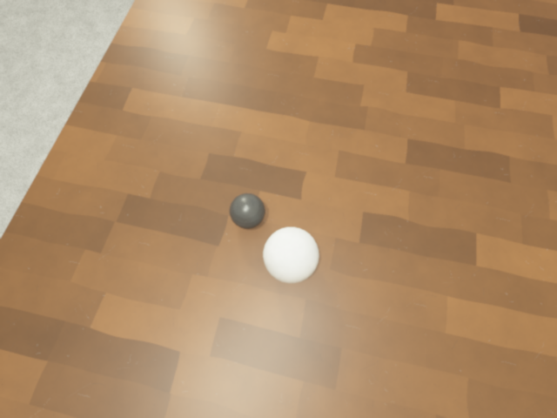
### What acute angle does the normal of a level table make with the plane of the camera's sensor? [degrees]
68

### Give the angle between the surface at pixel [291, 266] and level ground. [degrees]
37

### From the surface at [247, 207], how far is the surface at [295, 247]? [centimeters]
7.1

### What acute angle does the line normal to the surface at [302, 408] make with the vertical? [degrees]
0

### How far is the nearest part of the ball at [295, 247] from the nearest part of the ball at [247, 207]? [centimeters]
2.2

